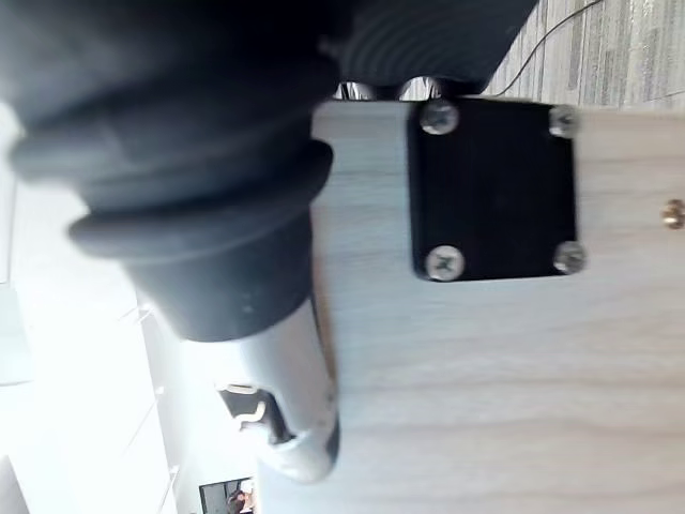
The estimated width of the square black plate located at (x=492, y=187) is 4.3 centimetres.
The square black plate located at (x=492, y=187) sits 7.7 centimetres from the camera.
